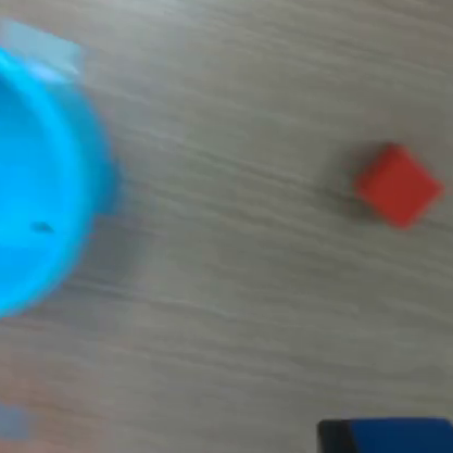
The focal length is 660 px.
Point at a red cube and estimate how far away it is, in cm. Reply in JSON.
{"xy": [395, 186], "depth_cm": 27.2}
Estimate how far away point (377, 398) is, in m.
0.325
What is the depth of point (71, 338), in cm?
31.7
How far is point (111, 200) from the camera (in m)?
0.300
